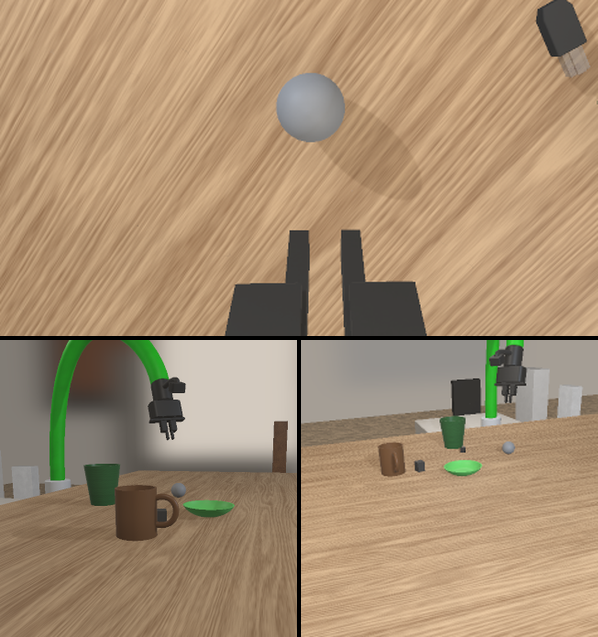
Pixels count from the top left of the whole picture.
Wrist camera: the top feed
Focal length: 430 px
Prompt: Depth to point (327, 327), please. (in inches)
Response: 12.3

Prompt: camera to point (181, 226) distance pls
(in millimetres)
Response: 300

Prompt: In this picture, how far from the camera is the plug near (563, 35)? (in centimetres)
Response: 22.9

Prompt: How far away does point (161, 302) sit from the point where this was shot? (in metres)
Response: 0.319

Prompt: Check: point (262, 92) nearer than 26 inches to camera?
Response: yes

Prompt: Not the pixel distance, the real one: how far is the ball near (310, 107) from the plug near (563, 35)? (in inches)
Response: 5.8

